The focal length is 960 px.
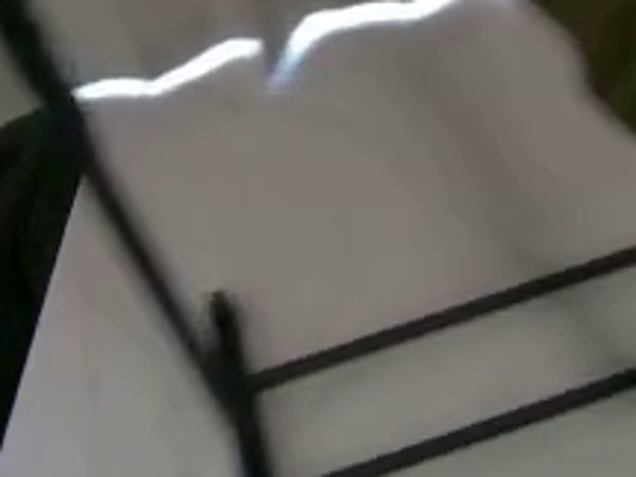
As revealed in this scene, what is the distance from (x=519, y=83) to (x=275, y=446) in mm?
602

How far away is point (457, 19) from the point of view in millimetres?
1405

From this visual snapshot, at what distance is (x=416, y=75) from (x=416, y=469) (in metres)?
0.589

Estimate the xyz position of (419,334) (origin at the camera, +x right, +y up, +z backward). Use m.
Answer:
(0.116, -0.105, -1.079)

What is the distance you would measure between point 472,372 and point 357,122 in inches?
16.73

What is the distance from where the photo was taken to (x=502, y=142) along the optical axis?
1240mm

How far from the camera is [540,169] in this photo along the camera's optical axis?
119.9cm

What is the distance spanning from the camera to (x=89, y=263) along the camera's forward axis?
1243mm

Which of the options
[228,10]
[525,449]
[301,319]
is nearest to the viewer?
[525,449]

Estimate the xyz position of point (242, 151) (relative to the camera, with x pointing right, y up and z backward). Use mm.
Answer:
(-100, 121, -1317)

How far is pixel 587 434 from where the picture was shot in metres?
0.968

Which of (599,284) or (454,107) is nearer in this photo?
(599,284)

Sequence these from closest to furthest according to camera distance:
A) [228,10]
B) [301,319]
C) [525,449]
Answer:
[525,449] < [301,319] < [228,10]

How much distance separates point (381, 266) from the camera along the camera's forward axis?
1.149m

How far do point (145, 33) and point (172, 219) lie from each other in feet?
0.990

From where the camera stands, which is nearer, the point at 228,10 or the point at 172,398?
the point at 172,398

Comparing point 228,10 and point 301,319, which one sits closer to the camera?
point 301,319

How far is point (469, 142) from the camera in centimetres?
125.0

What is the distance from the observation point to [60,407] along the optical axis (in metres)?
1.117

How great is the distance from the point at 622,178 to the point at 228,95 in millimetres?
571

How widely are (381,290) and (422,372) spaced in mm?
123

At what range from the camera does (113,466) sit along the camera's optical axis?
1.054 meters

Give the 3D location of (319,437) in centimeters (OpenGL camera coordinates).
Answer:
(0.4, -20.6, -102.4)
